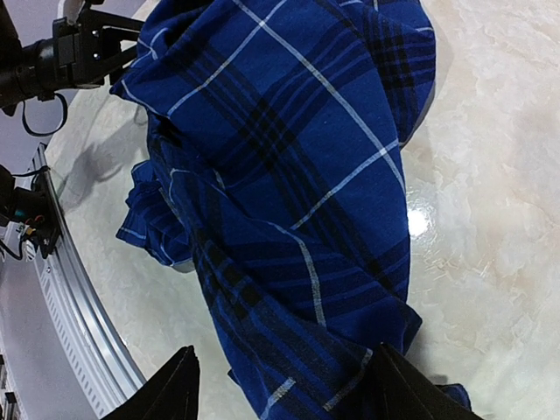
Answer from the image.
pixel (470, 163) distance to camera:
18.5 centimetres.
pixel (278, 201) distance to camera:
19.2 centimetres.
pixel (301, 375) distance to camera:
9.2 centimetres.
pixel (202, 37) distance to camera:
17.9 centimetres.
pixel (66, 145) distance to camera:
44.6 centimetres.
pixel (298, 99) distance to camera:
17.4 centimetres.
